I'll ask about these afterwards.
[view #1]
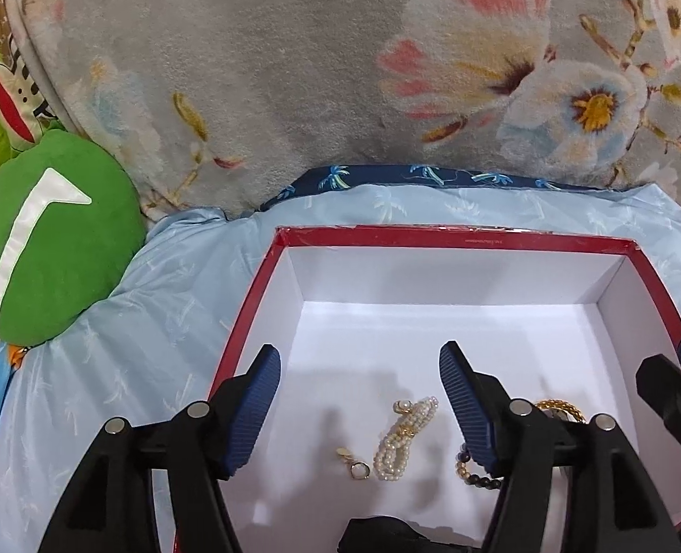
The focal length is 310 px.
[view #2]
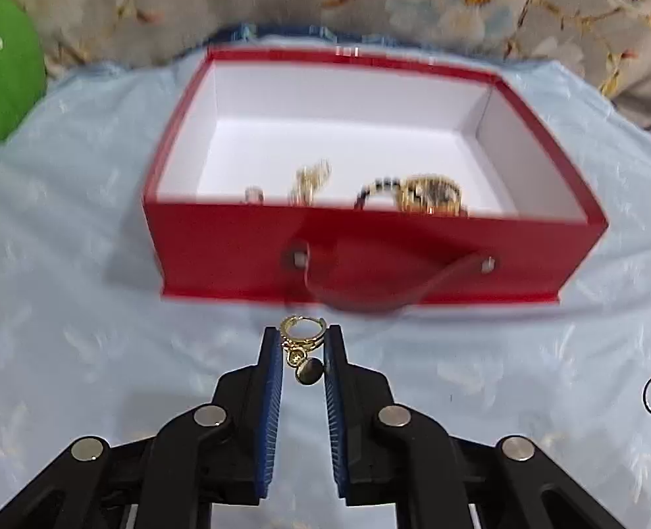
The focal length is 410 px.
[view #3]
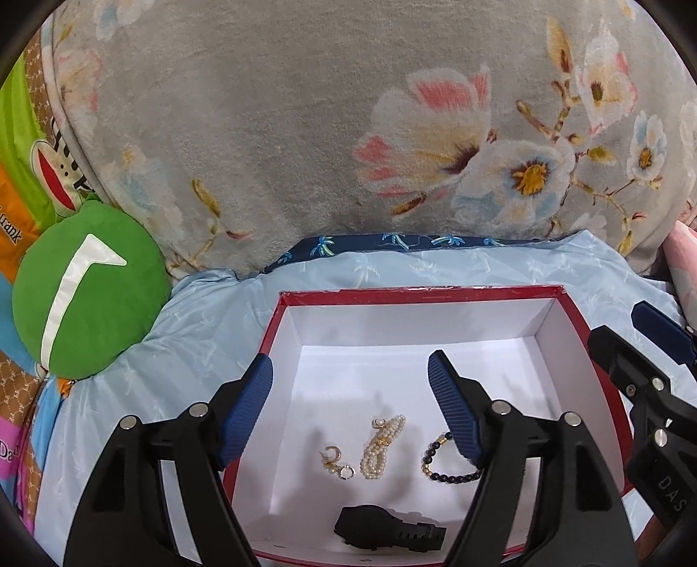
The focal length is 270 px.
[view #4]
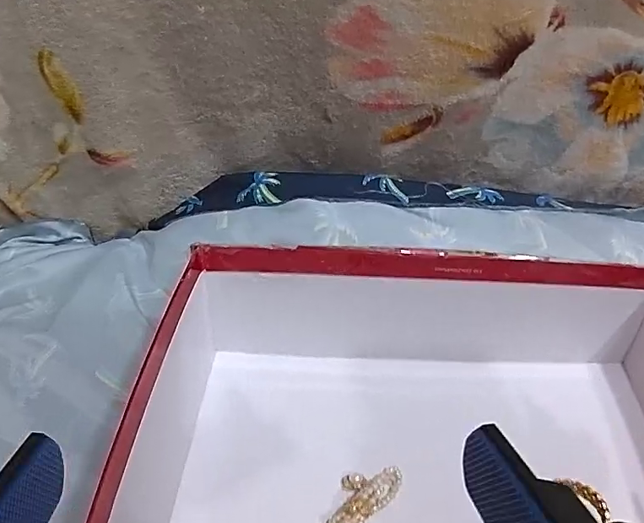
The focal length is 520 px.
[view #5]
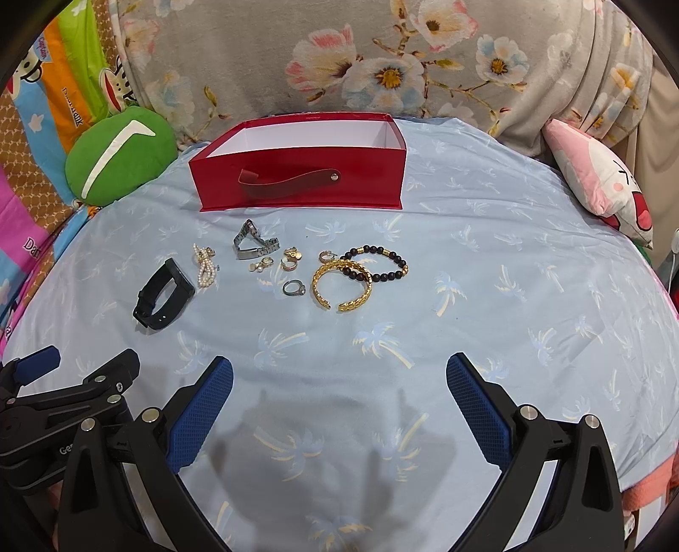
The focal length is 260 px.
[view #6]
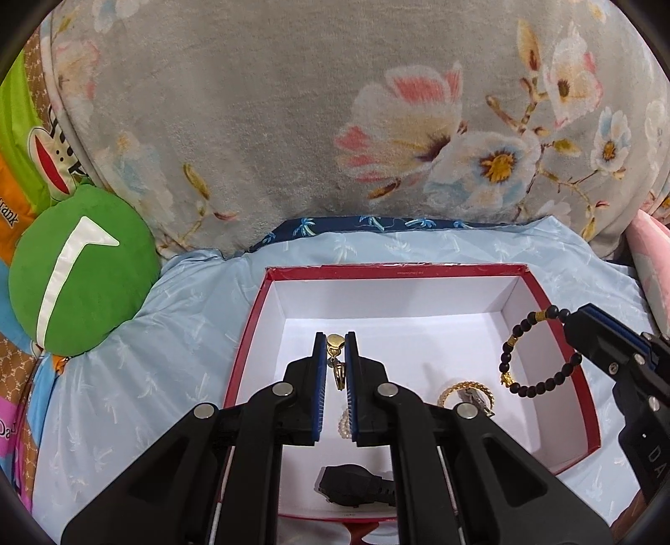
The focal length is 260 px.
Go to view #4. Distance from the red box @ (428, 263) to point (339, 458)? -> 12.7 cm
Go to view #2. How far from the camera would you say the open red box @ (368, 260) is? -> 25.9 cm
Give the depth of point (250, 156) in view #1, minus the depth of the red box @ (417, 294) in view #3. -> 8.3 cm
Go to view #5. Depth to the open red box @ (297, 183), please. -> 33.0 cm
